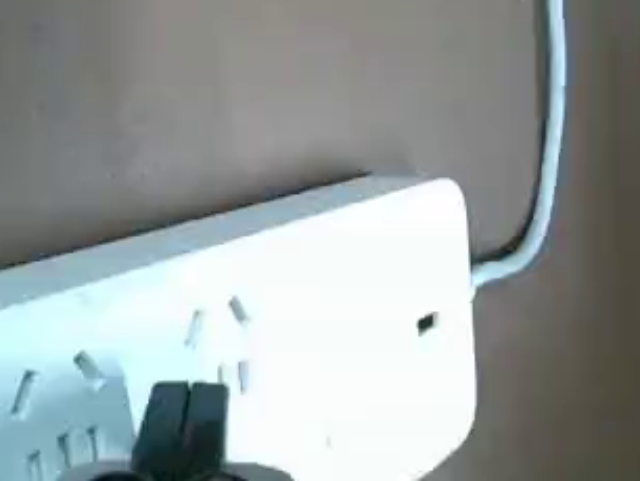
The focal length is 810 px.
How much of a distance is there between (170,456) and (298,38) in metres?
0.145

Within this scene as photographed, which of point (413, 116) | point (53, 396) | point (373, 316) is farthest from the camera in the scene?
point (413, 116)

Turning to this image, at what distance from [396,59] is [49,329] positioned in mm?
172

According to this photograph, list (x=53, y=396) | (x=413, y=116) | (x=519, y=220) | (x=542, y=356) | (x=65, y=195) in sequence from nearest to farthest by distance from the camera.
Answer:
(x=53, y=396), (x=65, y=195), (x=413, y=116), (x=519, y=220), (x=542, y=356)

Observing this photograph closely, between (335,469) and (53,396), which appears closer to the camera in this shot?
(53,396)

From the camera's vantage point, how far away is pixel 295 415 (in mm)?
200

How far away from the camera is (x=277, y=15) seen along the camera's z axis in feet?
0.747

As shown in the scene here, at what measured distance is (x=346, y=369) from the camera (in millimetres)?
216

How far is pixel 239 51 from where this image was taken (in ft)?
0.709

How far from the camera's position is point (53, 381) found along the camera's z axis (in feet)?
0.479

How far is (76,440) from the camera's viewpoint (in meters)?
0.151

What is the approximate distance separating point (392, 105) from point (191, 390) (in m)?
0.157

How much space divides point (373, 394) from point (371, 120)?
0.091 metres

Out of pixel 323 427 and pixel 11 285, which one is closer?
pixel 11 285

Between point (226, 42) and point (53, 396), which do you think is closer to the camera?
point (53, 396)

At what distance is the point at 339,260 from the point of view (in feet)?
0.692

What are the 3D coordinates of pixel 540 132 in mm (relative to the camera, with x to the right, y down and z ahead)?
(99, -49, 374)

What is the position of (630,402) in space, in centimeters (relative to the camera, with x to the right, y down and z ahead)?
(17.6, 9.1, 49.4)

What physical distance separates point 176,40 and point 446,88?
135 millimetres

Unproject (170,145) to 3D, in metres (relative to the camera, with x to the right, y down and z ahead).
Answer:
(-0.037, -0.024, 0.200)

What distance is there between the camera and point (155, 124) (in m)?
0.195

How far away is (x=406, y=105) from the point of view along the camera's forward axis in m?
0.284

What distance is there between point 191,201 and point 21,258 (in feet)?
0.166
